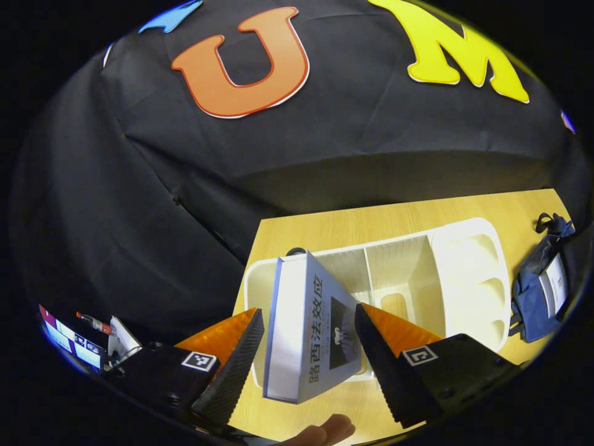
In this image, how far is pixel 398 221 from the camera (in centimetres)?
44.9

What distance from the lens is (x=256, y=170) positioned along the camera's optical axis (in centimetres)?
46.3

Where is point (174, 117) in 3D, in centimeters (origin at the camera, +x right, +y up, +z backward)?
(-30.2, 29.2, -34.2)

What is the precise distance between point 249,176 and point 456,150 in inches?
19.94

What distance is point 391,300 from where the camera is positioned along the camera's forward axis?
0.321m

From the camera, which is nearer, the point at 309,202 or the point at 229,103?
the point at 229,103

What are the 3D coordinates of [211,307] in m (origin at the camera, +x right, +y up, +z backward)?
(-0.409, -0.452, -0.789)

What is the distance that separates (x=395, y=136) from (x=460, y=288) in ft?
1.089

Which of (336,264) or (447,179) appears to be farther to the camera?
(447,179)

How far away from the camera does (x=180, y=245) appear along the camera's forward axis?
621 mm

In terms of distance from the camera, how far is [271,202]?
56.1cm

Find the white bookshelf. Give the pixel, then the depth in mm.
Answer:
(467,272), 164 mm

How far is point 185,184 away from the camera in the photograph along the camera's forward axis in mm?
548

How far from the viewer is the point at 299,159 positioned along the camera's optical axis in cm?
42.1

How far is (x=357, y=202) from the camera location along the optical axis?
0.509 metres

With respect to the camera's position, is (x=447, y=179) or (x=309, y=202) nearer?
(x=447, y=179)

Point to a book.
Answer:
[309, 328]

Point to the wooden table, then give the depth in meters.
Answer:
(344, 226), 0.507 meters

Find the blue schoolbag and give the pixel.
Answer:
(538, 291)

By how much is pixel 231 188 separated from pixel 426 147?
0.514m

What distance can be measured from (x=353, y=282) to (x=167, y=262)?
640 millimetres
